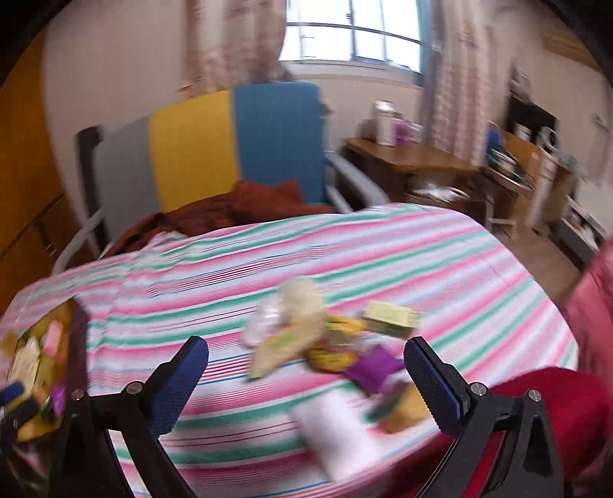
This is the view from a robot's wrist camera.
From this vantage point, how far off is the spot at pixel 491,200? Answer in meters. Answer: 1.25
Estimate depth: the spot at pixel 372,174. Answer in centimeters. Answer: 115
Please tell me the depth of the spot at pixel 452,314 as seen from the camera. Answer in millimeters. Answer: 312
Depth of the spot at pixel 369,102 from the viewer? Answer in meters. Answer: 1.07
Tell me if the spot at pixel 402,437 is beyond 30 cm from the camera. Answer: Nope
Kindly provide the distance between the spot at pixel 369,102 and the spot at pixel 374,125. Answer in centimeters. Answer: 19
